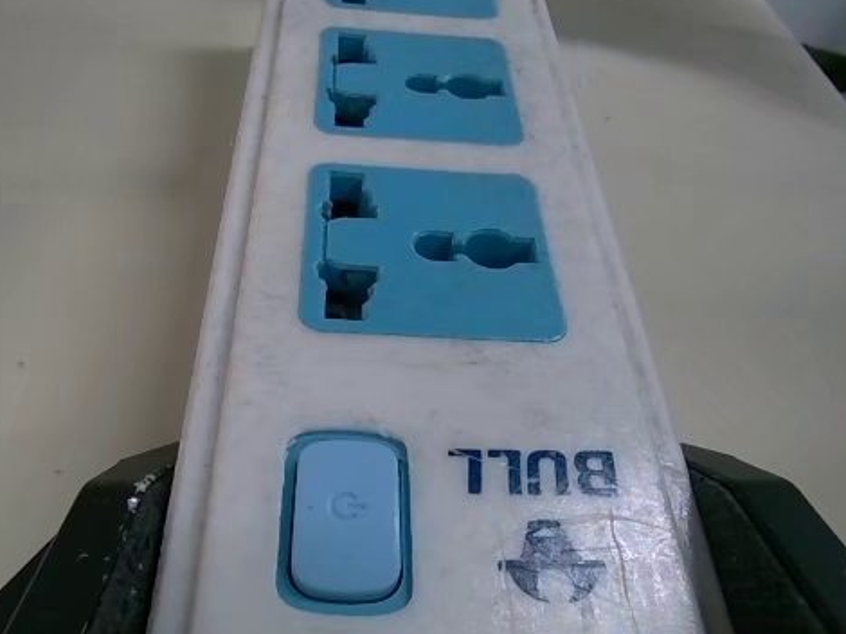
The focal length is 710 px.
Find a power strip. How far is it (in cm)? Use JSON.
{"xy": [438, 568], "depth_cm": 6.9}
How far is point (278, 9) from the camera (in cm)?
13.5
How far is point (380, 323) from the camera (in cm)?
8.7
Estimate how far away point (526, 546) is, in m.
0.071
